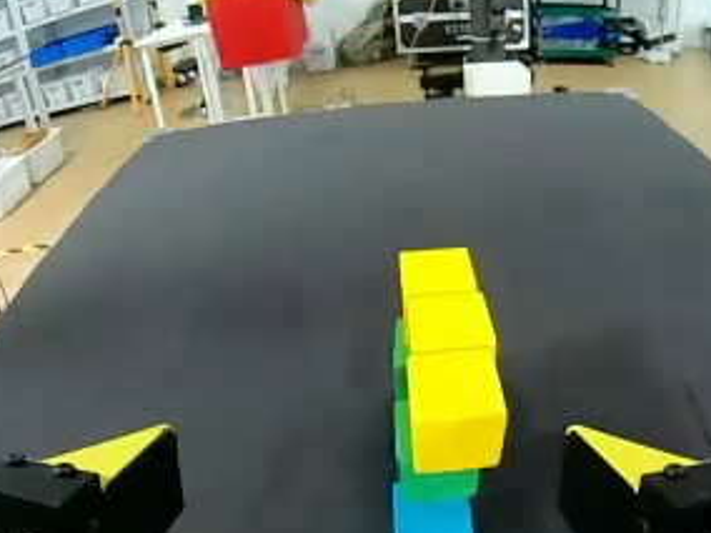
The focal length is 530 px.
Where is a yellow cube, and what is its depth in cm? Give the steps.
Location: (454, 386)
Edges: (412, 414), (504, 407)
Size in the image = √((504 - 412)² + (414 - 407)²) = 92 px
Real size ≈ 2.9 cm
Distance = focal length × real size / size in the image = 530 × 2.9 / 92 = 16.7 cm
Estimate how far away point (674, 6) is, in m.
3.788
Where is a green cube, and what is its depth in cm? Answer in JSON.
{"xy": [436, 486], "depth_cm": 18.6}
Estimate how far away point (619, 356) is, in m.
0.283
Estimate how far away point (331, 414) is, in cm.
27.0
